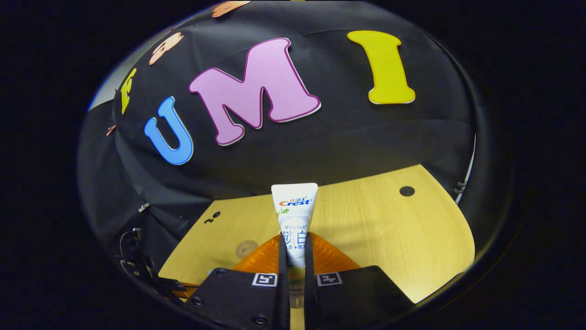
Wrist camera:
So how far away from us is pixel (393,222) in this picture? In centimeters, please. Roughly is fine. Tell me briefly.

About 30 cm from the camera.

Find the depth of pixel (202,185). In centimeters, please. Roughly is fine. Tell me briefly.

Maybe 67 cm.

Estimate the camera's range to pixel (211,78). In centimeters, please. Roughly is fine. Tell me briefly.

Looks like 32 cm.

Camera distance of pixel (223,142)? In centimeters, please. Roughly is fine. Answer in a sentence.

It's 46 cm away.

